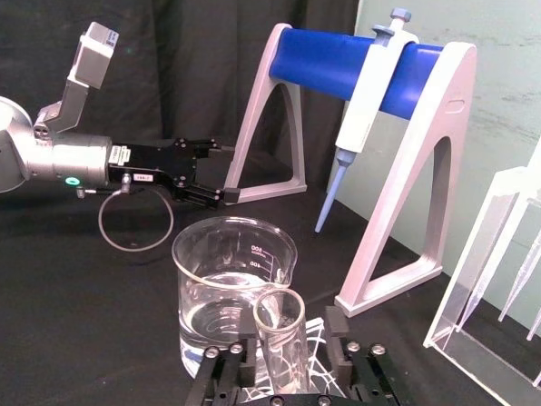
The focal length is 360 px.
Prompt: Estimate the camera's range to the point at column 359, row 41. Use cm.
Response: 39.5 cm

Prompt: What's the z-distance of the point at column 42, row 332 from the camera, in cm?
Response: 32.8 cm

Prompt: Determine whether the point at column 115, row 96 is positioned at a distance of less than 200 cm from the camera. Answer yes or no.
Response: Yes

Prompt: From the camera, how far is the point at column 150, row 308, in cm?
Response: 37.0 cm

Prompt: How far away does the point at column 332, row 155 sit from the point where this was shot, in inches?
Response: 41.3 in

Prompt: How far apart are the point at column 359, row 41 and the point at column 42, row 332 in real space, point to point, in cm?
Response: 43.8 cm

